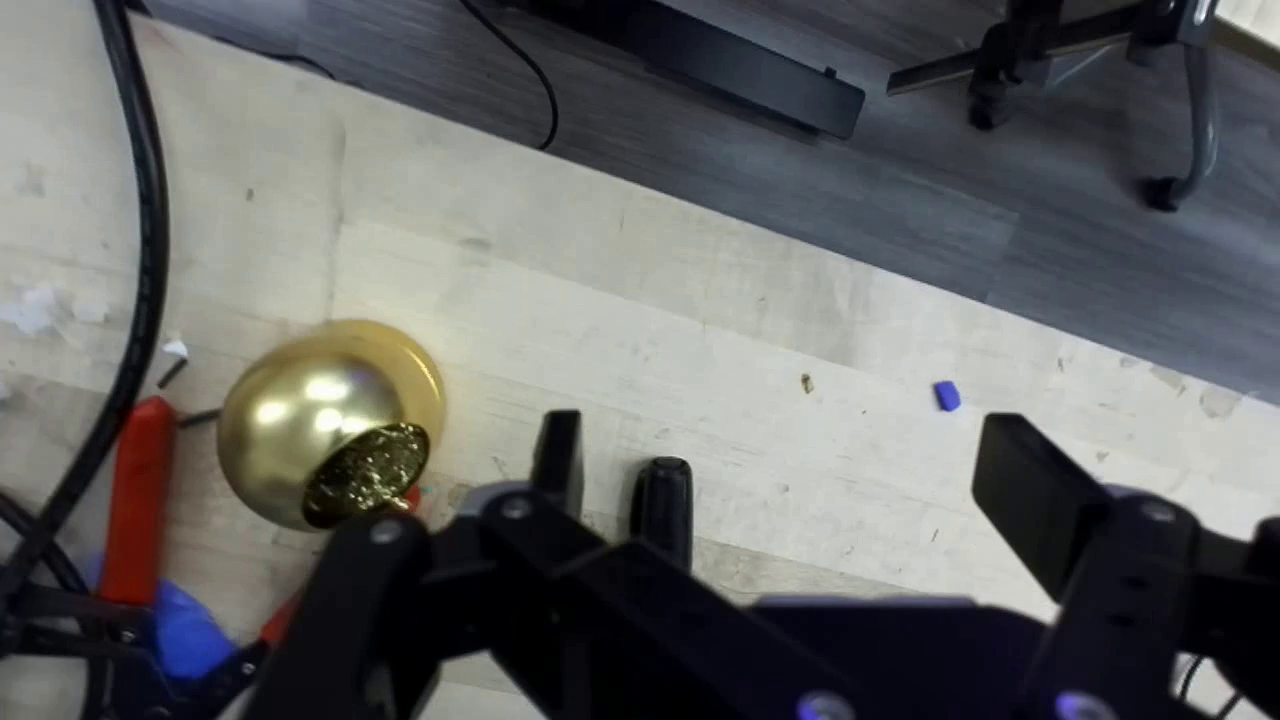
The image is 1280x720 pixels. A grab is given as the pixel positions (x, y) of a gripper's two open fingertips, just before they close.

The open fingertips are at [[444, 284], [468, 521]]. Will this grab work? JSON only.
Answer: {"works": false, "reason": "misses"}

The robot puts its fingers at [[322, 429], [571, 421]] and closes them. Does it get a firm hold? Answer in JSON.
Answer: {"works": false, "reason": "finger_hits_object"}

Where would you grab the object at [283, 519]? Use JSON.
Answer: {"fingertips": [[309, 305], [344, 535]]}

